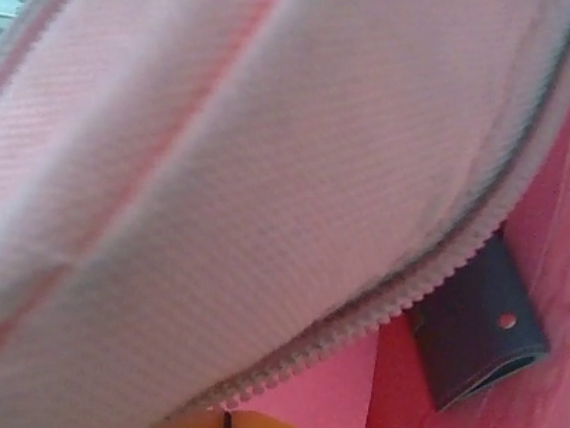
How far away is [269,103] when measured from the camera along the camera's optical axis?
0.062m

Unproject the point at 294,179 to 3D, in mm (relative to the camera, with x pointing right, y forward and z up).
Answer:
(1, 65, 4)

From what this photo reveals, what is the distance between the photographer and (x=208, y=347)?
0.206 ft

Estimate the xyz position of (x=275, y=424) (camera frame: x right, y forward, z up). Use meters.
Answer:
(-0.002, 0.084, -0.032)

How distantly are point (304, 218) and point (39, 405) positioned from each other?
3.5 centimetres

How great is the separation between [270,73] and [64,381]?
39 millimetres

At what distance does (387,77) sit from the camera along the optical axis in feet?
0.229

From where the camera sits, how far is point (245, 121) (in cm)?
6.1

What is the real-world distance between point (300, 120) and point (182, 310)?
2.5cm

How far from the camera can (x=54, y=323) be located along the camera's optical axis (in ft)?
0.176

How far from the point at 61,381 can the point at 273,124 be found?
0.035 metres

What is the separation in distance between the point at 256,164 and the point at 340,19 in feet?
0.065

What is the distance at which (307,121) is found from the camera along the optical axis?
0.065 metres

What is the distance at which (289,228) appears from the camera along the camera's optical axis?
65 mm

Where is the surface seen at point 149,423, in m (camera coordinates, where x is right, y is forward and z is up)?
(-0.015, 0.062, -0.024)

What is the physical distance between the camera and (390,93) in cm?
7.0

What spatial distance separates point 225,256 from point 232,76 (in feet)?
0.065

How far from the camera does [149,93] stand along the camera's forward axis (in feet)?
0.198
